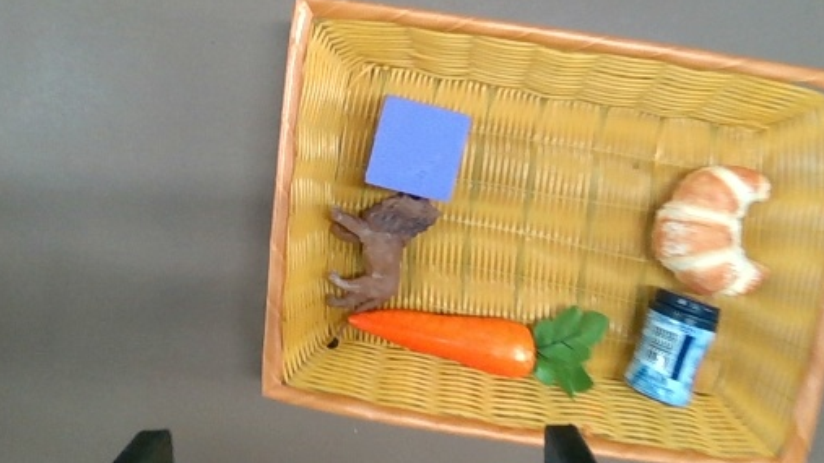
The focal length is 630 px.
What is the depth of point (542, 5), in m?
0.480
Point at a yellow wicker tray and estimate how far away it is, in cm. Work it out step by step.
Location: (589, 124)
Opposite edges: (529, 440), (585, 34)
Size in pixels = sqrt((585 - 529)**2 + (440 - 34)**2) = 410 px
Actual size ~ 28.3 cm
Distance = focal length * actual size / size in pixels = 630 * 28.3 / 410 = 43.5 cm
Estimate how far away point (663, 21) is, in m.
0.479
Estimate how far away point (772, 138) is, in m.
0.466
